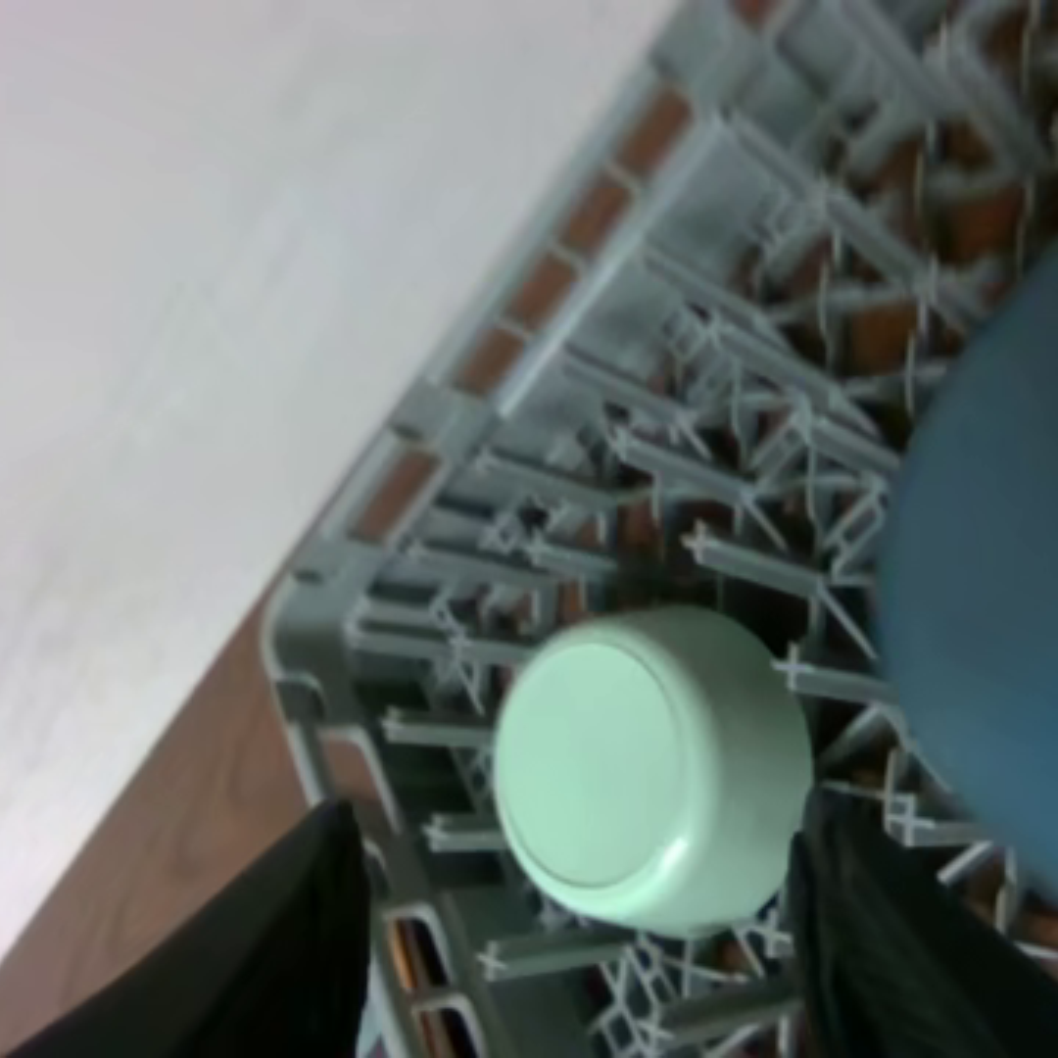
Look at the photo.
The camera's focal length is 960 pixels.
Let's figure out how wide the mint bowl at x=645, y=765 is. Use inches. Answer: 4.5 in
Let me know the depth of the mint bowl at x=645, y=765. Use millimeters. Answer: 305 mm
